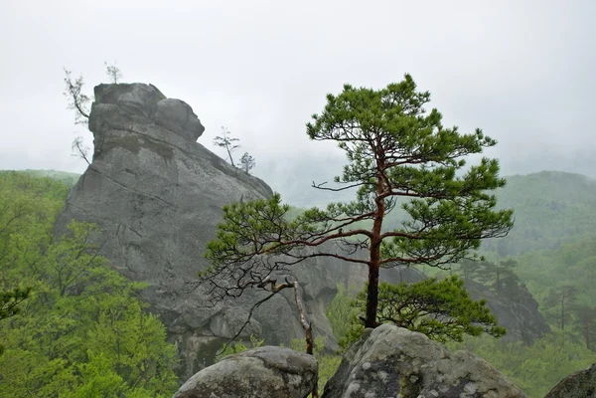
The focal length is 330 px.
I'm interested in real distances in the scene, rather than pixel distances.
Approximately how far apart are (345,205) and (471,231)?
410 cm

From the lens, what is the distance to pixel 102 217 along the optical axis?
1427 inches

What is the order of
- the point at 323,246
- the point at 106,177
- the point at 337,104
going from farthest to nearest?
the point at 323,246 > the point at 106,177 > the point at 337,104

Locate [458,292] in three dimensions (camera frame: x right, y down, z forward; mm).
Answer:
(4964, 2874, 10297)

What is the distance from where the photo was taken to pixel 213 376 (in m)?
5.97

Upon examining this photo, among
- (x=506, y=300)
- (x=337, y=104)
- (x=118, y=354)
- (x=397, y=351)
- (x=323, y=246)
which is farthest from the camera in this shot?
(x=506, y=300)

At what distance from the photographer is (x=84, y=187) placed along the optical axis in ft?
123

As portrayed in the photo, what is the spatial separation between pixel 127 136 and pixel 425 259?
4115 centimetres

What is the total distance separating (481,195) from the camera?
9.54 metres

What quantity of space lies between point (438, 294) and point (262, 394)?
670 cm

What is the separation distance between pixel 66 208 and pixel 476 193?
133ft

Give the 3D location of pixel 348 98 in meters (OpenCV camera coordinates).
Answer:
(1.38, -2.77, 9.15)

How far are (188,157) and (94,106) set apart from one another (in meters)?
14.1

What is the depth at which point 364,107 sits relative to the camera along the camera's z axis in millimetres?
9180

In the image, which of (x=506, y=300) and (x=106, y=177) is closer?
(x=106, y=177)

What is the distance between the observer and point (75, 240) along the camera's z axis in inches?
1217

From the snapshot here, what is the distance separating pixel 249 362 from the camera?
20.8 ft

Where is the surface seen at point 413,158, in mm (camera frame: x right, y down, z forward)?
(3200, -1113, 9203)

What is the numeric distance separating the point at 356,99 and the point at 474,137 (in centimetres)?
348

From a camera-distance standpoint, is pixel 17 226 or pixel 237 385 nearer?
pixel 237 385

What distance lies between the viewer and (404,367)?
5.67 metres

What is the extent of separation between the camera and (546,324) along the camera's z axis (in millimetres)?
69625
